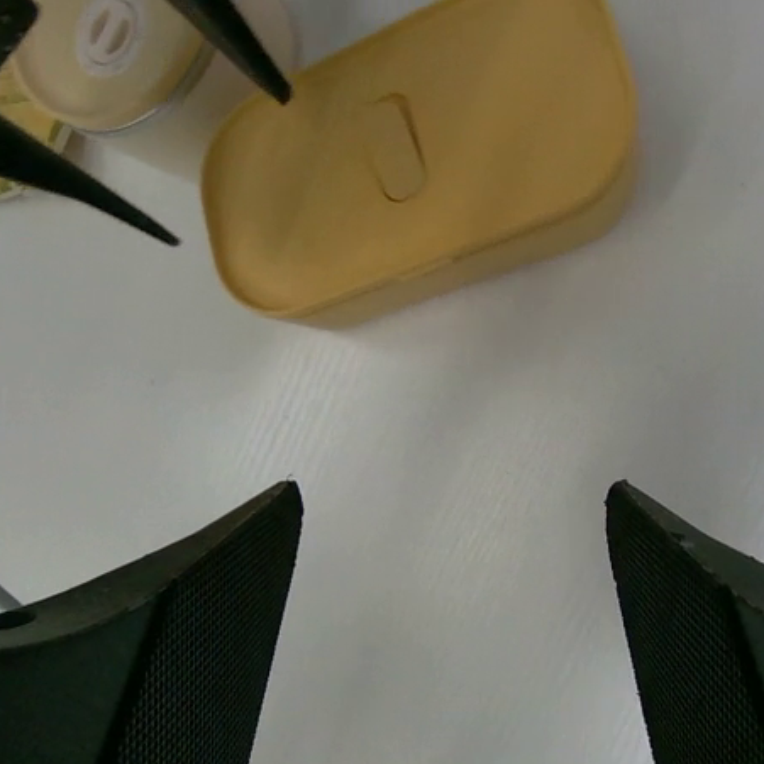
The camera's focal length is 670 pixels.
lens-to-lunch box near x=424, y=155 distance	26 centimeters
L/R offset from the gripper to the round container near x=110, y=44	Left: 16 centimeters
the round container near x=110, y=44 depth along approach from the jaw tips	23 centimeters
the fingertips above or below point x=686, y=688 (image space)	Above
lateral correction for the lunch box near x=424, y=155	Left
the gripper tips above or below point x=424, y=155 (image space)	Below
